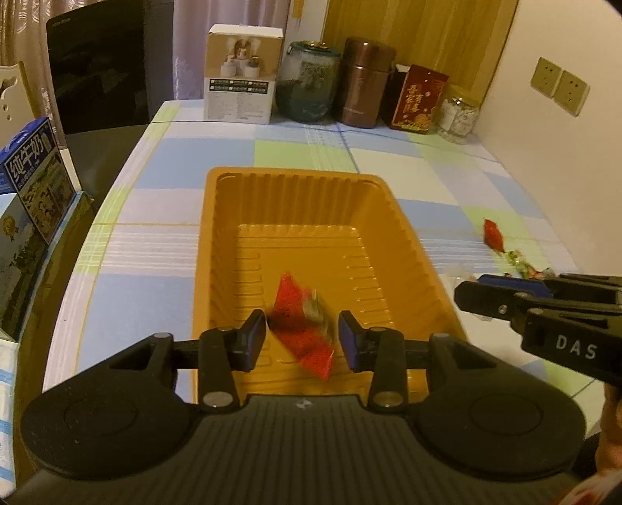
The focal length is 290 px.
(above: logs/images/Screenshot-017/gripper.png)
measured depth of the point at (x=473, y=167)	57.6 cm
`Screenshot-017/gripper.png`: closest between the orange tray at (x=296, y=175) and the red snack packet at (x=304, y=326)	the red snack packet
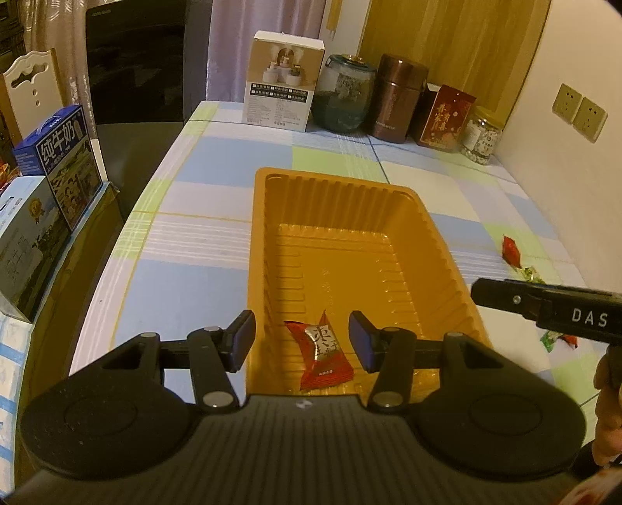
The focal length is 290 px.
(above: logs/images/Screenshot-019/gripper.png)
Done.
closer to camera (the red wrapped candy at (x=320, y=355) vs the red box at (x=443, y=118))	the red wrapped candy
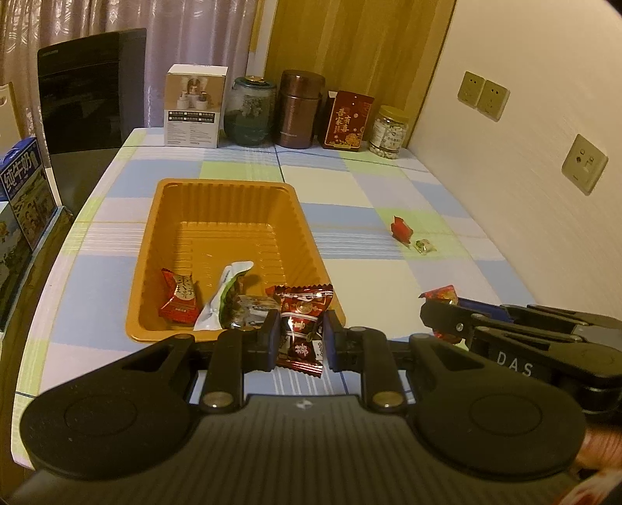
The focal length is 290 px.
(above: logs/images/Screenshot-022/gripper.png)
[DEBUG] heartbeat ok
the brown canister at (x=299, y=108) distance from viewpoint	65.9 cm
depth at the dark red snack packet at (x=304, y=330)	14.4 cm
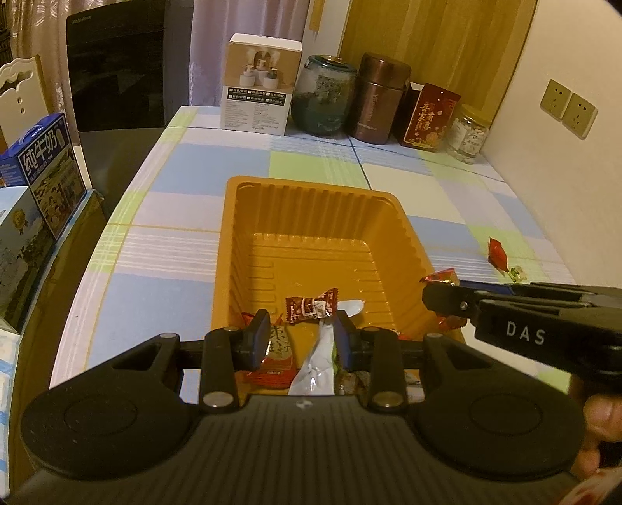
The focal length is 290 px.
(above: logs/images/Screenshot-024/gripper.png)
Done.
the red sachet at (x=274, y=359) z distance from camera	22.1 cm
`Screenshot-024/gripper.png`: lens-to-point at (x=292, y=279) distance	32.1 cm
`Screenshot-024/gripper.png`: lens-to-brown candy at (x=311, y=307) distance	27.4 cm
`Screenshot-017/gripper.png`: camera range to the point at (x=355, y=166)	48.3 cm
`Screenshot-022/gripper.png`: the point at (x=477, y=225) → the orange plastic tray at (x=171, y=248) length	67.3 cm
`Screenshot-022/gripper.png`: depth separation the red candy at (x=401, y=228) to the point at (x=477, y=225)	12.9 cm
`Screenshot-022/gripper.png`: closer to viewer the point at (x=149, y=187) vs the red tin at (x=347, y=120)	the point at (x=149, y=187)
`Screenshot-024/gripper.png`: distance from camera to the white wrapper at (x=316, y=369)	22.6 cm
